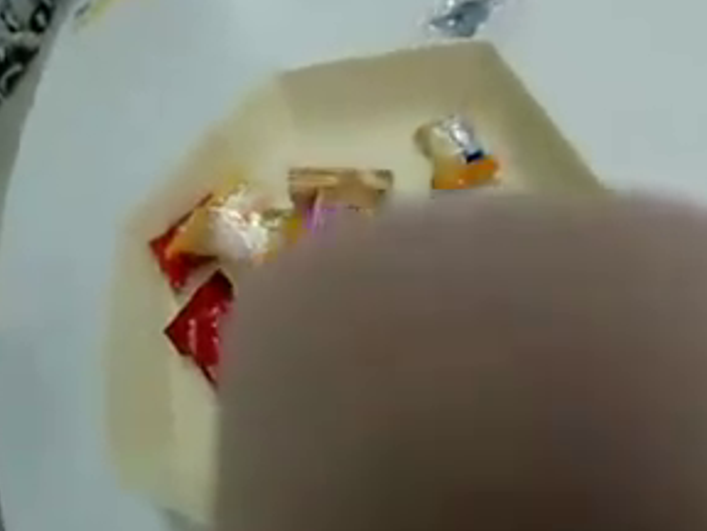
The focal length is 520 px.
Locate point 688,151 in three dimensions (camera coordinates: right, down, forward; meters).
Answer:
(0.122, -0.041, 0.160)

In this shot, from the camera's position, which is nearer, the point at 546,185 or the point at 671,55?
the point at 546,185

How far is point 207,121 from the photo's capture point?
32.2 centimetres

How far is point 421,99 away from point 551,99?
5.7cm

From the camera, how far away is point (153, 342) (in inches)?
8.50

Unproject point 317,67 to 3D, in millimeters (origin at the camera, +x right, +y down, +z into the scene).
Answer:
(-21, -92, 236)

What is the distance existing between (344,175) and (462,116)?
5.4 cm

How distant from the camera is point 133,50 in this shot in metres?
0.496

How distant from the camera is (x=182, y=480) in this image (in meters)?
0.170

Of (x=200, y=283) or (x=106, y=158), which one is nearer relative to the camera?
(x=200, y=283)

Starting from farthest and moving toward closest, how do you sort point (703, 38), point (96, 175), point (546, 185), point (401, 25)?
point (96, 175) > point (401, 25) > point (703, 38) > point (546, 185)

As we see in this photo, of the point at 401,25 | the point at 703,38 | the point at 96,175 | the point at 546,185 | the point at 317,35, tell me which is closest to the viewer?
the point at 546,185

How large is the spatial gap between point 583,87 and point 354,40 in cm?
15.4

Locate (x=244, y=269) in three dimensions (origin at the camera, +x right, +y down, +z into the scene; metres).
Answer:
(-0.045, 0.002, 0.208)

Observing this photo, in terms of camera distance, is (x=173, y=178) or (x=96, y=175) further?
(x=96, y=175)

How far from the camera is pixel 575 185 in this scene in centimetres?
10.6

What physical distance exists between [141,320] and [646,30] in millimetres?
271

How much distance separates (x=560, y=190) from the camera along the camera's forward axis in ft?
0.367

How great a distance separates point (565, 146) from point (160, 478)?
175 millimetres

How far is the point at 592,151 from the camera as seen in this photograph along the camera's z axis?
0.592 feet

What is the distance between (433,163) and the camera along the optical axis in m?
0.198

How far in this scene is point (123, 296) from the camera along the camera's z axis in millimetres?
218

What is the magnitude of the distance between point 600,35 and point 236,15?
315 millimetres
